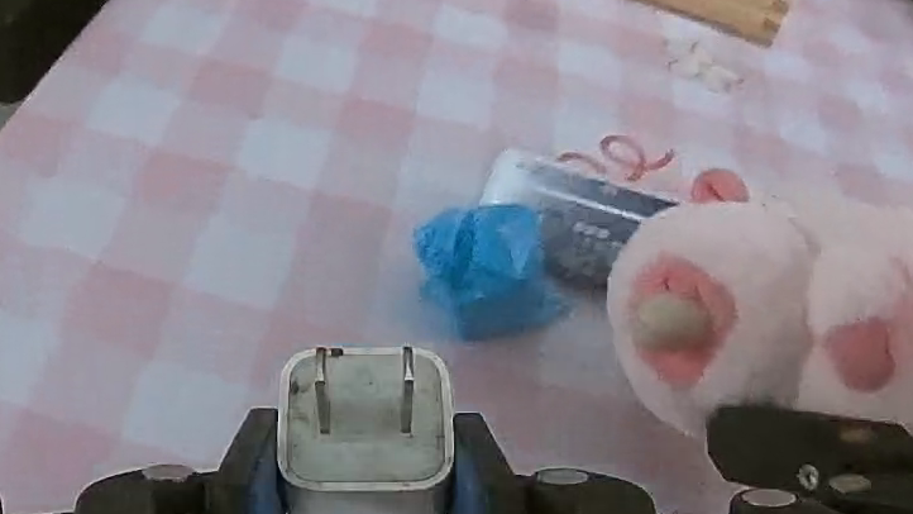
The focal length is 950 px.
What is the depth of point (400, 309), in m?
0.276
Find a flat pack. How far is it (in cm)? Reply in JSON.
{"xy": [578, 210], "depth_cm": 27.5}
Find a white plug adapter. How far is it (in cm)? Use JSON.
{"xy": [363, 438], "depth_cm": 13.2}
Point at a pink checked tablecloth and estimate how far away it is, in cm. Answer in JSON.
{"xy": [167, 153], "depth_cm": 30.5}
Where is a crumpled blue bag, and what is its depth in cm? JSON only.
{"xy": [482, 267], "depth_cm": 24.6}
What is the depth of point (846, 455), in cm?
15.9
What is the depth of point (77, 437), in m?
0.226
